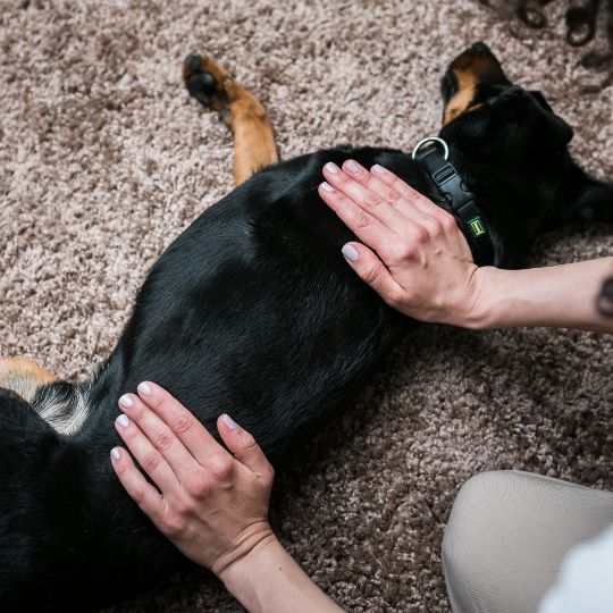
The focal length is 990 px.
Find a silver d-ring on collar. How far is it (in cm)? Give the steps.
Pixel: (431, 140)
Opposite edges: (413, 149), (446, 145)
Span in the image = √((446 − 413)² + (149 − 145)²) = 33 px
True span ≈ 3.0 cm
Distance from the camera = focal length × true span / span in the image = 990 × 3.0 / 33 = 90.0 cm
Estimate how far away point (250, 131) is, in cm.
99.2
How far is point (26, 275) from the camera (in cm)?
96.4
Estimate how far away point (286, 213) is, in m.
0.85
